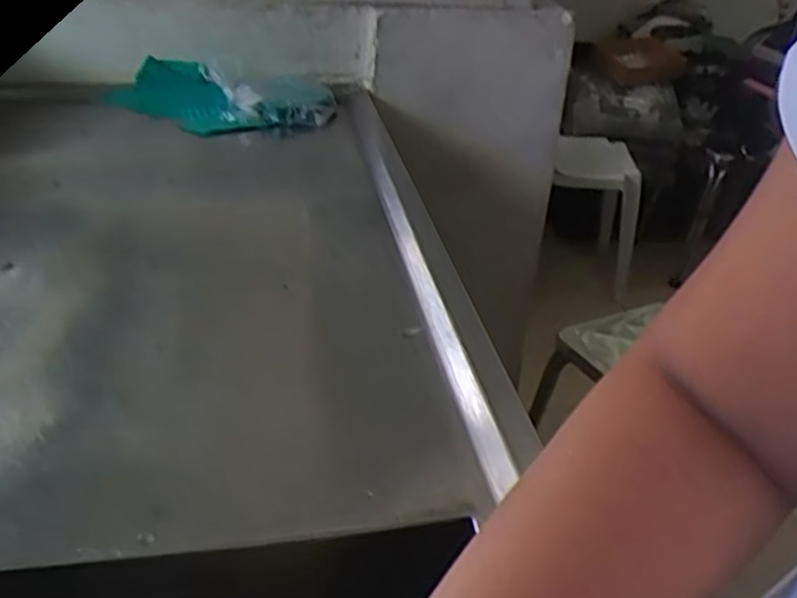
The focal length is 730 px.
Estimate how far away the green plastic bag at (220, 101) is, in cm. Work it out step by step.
Opposite edges: (113, 89), (330, 120)
True size ≈ 28.3 cm
Size in pixels = √((330 − 113)² + (120 − 89)²) = 219 px
Distance from the camera = focal length × true size / size in pixels = 730 × 28.3 / 219 = 94.3 cm
